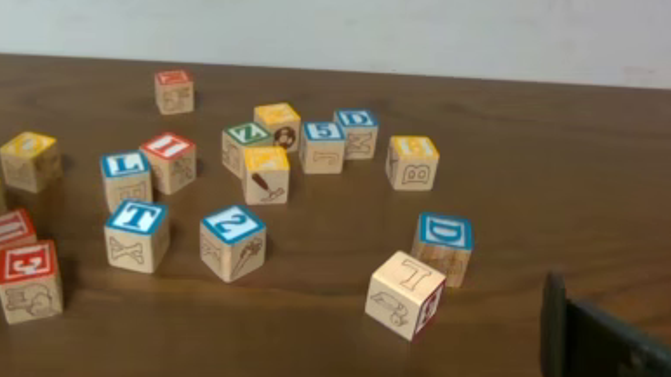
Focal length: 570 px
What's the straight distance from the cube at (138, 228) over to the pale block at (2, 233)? 77 mm
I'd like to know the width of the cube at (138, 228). 38 mm
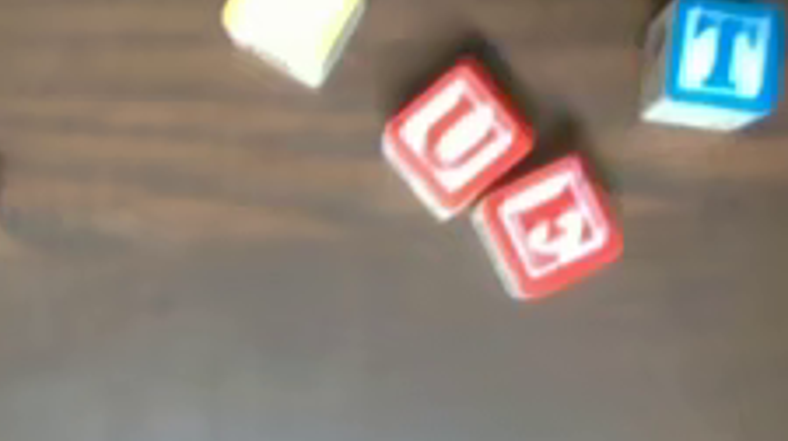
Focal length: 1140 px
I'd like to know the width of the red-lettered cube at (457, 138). 33 mm
